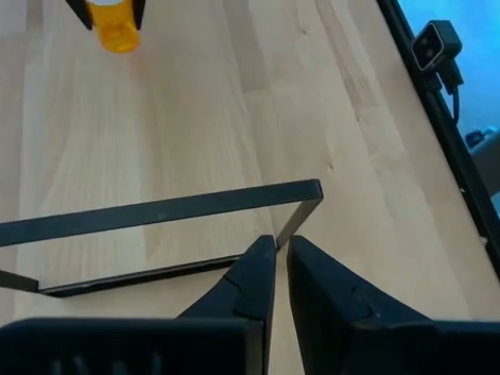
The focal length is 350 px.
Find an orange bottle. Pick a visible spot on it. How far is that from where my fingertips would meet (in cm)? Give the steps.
Where the fingertips would meet: at (282, 254), depth ≈ 11.0 cm
Orange bottle: at (114, 32), depth ≈ 31.1 cm
Ahead = object depth - fingertip depth = 31.1 - 11.0 = 20.1 cm
Right of the fingertips ≈ -13.5 cm
Down from the fingertips ≈ -16.7 cm
Straight-line distance = √(ahead² + right² + down²) = √(20.1² + (-13.5)² + (-16.7)²) = 29.4 cm
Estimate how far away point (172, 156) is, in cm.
32.5
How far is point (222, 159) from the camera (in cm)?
32.7
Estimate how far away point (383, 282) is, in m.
0.345
